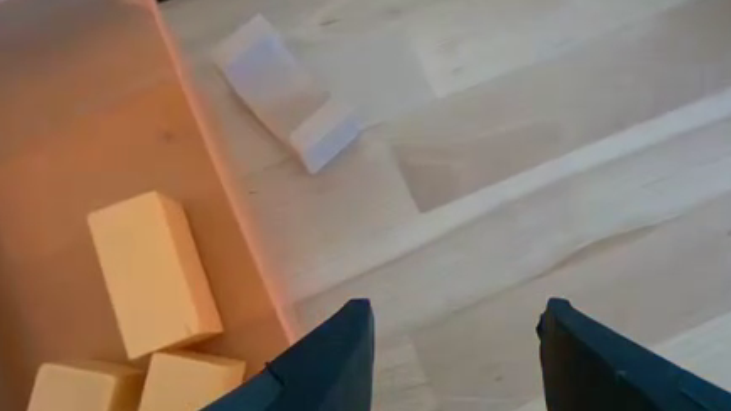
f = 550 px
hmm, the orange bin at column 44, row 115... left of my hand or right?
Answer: left
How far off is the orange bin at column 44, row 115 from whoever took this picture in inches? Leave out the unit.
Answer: 10
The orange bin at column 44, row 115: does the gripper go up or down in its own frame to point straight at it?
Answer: up
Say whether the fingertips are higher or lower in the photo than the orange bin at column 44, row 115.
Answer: lower
